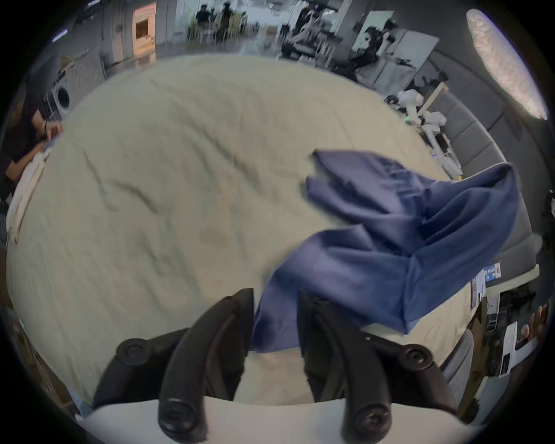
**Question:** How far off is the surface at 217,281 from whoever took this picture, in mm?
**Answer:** 131 millimetres

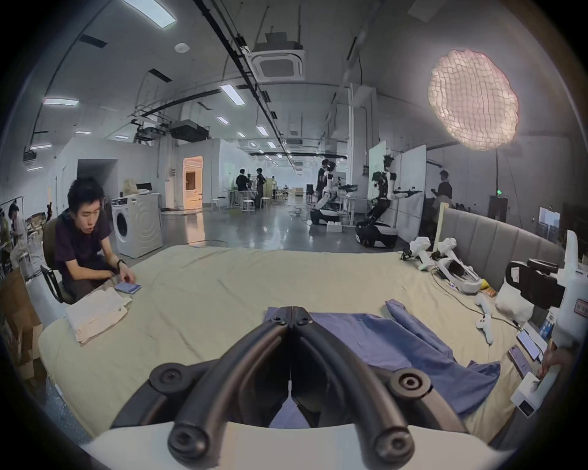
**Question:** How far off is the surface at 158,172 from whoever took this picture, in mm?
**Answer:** 5297 millimetres

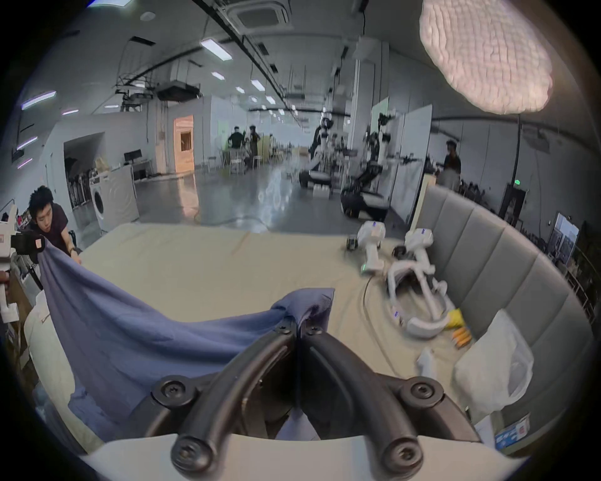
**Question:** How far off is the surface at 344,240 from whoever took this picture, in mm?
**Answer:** 876 millimetres

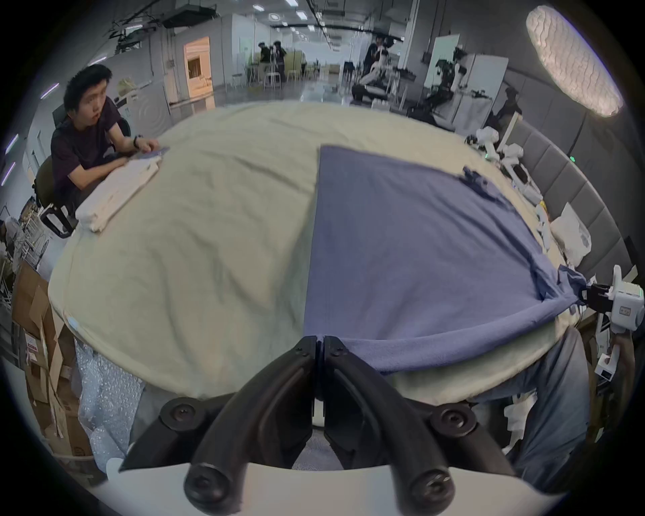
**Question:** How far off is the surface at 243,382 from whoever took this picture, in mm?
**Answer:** 154 millimetres

